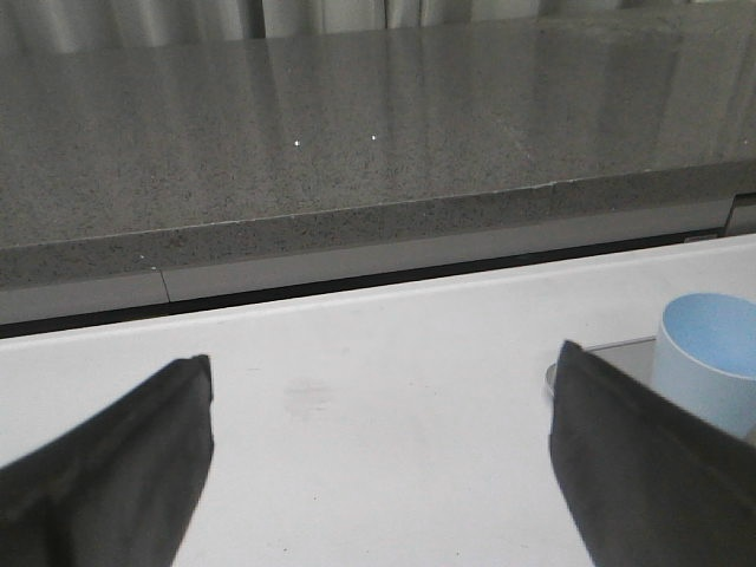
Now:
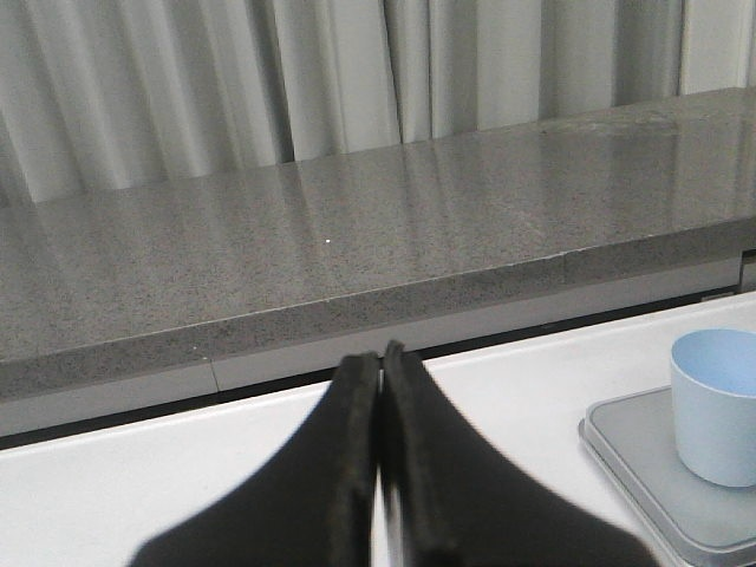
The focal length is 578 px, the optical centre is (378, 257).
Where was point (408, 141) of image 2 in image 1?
[393, 26]
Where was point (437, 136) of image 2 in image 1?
[426, 24]
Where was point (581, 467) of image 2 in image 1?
[545, 414]
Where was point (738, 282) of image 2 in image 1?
[725, 225]
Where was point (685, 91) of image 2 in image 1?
[696, 0]
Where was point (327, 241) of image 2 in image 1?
[296, 143]
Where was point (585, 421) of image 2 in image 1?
[555, 365]
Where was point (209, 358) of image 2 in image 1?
[158, 268]
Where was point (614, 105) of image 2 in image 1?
[620, 7]
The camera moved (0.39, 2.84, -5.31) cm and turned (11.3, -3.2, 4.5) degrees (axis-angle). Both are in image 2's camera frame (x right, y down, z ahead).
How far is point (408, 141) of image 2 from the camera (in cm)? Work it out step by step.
In image 1: (393, 26)
Lens distortion: small
With the camera's turn undone = (393, 26) rotated by (-11.3, 3.2, -4.5) degrees = (411, 148)
Disparity in y = 148 - 141 = 7 px, too small to triangulate
Depth ≈ 118.3 cm
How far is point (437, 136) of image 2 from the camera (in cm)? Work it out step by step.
In image 1: (426, 24)
Lens distortion: small
With the camera's turn undone = (426, 24) rotated by (-11.3, 3.2, -4.5) degrees = (442, 143)
Disparity in y = 143 - 136 = 7 px, too small to triangulate
Depth ≈ 118.6 cm
